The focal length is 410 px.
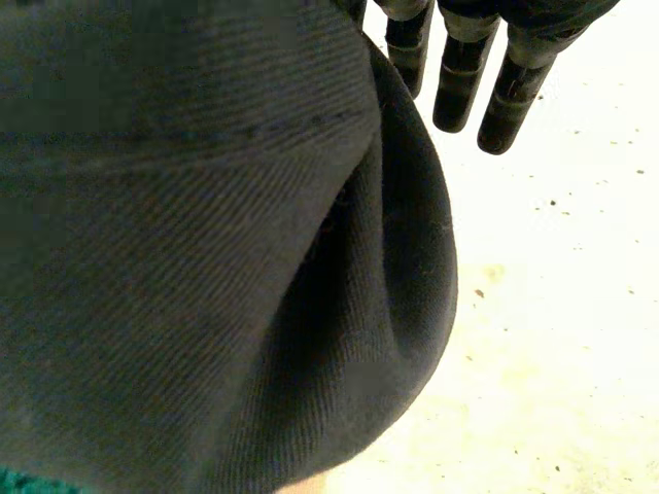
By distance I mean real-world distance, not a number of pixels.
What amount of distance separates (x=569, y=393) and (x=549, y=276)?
143mm

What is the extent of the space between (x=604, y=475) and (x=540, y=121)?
433mm

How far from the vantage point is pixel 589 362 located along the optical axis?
1.585 feet

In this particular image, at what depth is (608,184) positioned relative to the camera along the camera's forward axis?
491 millimetres

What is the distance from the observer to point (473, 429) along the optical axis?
1.623ft

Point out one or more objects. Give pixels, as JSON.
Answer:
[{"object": "dark garment", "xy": [206, 258]}]

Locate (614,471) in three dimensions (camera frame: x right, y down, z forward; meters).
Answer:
(0.340, 0.269, 0.474)

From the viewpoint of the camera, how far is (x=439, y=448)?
1.635ft

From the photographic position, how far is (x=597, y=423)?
479 mm

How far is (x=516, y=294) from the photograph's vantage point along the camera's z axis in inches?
19.56

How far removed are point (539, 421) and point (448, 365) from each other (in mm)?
125

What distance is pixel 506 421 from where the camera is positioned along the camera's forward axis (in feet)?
1.610

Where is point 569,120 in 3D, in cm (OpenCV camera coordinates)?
(30.3, -15.3, 50.0)

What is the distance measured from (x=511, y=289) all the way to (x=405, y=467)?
0.845 feet

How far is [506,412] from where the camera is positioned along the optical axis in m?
0.491
